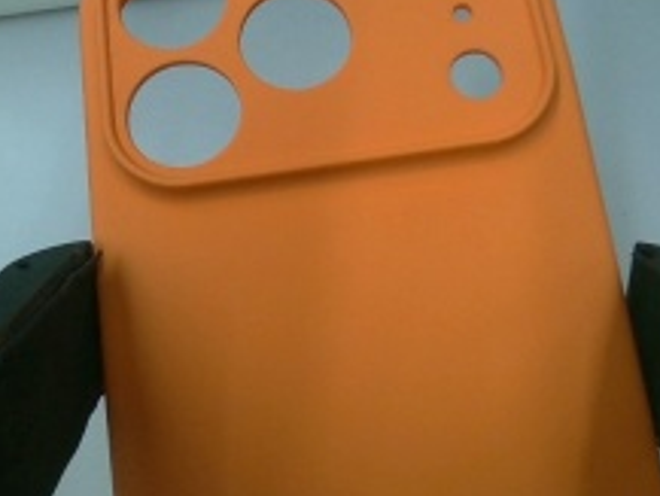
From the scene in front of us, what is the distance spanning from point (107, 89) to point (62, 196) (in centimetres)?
18.9

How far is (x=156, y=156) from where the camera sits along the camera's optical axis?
0.842 feet

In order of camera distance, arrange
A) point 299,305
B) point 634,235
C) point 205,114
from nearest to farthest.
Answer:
1. point 299,305
2. point 634,235
3. point 205,114

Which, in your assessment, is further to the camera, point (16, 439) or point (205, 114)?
point (205, 114)

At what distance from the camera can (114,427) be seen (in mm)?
83

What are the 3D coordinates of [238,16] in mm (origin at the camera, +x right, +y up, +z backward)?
(-13, 33, -93)

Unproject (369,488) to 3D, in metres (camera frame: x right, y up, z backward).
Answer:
(0.005, -0.029, -0.081)

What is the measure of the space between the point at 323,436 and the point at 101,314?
33 millimetres

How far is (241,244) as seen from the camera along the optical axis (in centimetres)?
8.7

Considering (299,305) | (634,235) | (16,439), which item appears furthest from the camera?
(634,235)

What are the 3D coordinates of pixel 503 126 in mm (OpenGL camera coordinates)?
(23, 16, -89)

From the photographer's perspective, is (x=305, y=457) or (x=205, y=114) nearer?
(x=305, y=457)

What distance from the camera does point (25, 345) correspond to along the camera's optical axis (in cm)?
6.6

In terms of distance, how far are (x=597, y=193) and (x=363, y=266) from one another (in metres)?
0.032

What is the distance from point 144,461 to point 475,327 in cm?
4.5

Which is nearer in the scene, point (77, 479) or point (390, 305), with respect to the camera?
point (390, 305)

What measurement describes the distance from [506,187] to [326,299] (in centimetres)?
2.8

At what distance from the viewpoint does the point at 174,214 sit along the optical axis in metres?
0.087

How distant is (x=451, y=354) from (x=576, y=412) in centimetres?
1.7

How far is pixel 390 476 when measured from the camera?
81 mm

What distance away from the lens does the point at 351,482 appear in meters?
0.081

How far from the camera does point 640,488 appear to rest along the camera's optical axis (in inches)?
3.23

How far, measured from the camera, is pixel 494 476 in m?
0.081
